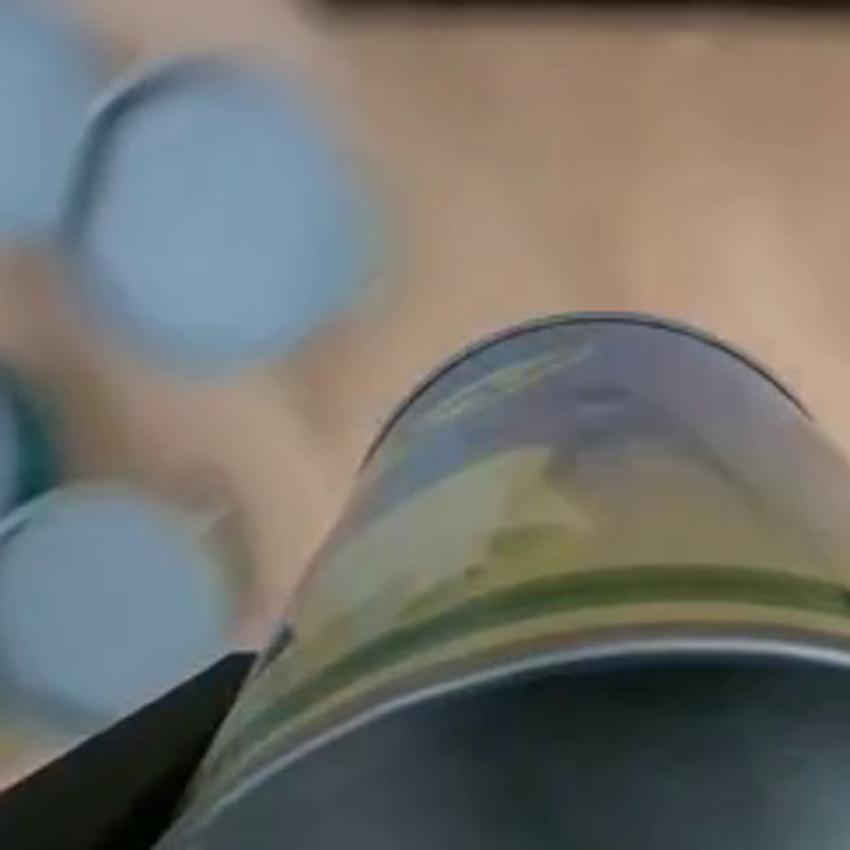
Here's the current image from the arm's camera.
Not the length, the width: how wide is the blue-grey lid at pixel (222, 236)?
6.4cm

Between the can at pixel (655, 841) and the blue-grey lid at pixel (222, 236), what's closest to the camera?
the can

